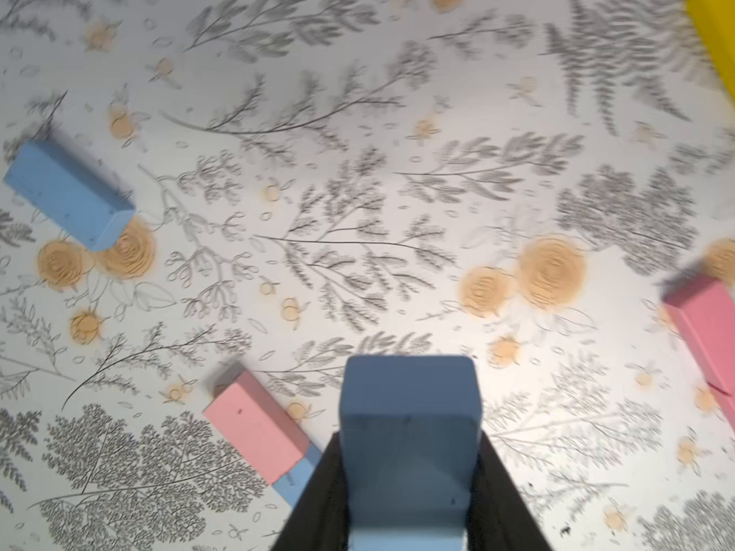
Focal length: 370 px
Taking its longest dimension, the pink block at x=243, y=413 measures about 0.060 m.
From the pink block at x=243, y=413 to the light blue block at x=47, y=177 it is 0.165 m.
